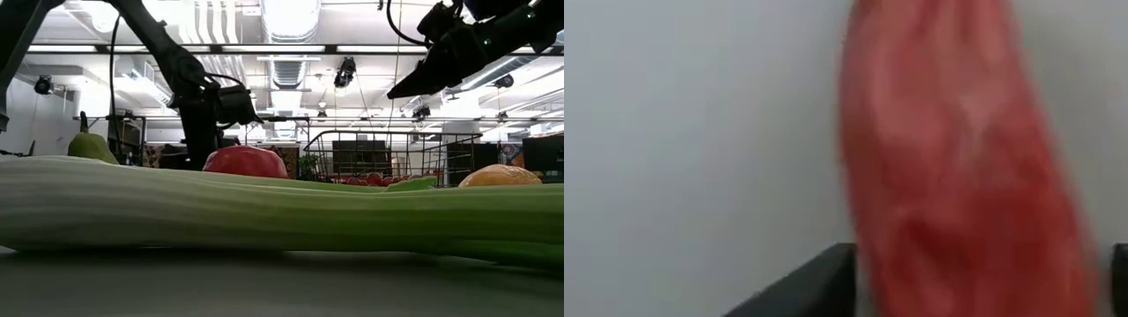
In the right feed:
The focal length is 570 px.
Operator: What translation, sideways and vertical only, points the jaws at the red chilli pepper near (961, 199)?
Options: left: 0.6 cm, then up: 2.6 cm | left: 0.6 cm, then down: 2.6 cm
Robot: left: 0.6 cm, then up: 2.6 cm
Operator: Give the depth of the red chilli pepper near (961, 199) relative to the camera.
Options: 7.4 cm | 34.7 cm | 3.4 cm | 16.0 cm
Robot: 7.4 cm
